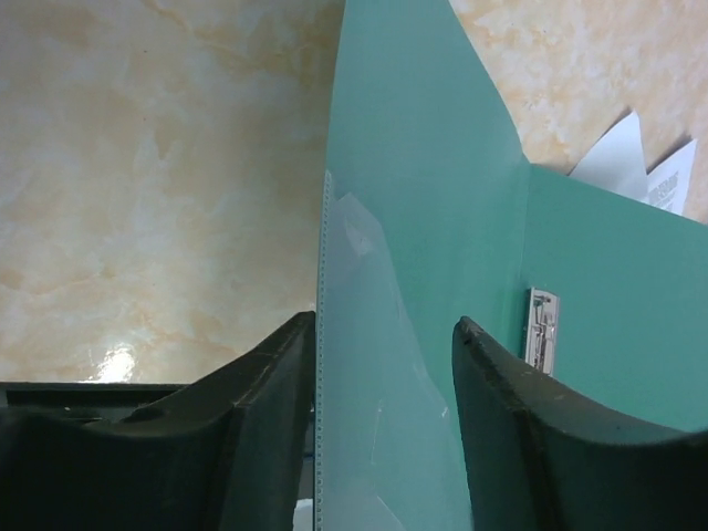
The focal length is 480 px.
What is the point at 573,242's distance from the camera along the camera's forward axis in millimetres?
382

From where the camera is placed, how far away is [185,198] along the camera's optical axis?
0.24m

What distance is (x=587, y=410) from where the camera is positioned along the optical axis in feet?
0.24

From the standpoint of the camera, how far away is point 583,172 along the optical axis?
436 millimetres

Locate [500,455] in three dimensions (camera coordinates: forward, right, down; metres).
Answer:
(0.084, 0.026, 0.034)

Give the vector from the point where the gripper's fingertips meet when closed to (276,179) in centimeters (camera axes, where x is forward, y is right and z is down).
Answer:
(11.8, -5.1, -6.7)

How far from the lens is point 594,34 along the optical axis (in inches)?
13.61

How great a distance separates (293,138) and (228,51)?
0.182 ft

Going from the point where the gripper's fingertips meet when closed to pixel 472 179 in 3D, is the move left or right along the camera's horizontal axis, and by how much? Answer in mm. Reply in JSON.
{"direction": "right", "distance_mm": 71}

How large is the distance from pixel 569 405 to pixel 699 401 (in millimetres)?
394

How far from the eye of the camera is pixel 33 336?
0.24 metres

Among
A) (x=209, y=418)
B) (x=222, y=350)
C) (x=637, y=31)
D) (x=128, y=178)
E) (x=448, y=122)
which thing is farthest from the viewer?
(x=637, y=31)

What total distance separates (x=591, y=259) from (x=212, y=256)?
295 mm

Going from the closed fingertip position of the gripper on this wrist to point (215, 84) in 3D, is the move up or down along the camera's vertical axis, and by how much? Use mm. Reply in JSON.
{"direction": "up", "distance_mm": 103}

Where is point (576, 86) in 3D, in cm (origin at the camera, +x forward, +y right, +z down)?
(36.6, 17.6, -14.1)

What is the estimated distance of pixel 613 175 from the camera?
0.47 meters

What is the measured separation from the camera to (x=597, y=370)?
36.0 cm

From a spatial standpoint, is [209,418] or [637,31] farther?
[637,31]

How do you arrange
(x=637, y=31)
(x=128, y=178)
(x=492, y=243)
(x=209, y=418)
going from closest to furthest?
(x=209, y=418)
(x=128, y=178)
(x=492, y=243)
(x=637, y=31)

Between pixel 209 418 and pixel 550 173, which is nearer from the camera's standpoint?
pixel 209 418

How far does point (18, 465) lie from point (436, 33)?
0.28 m

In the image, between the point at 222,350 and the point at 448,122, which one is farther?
the point at 222,350

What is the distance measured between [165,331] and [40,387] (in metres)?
0.07

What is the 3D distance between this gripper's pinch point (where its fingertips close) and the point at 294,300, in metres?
0.18

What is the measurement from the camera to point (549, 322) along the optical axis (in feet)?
1.18

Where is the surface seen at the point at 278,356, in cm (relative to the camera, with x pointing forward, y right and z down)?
(10.6, -1.6, 2.0)

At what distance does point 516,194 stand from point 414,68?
5.89 inches
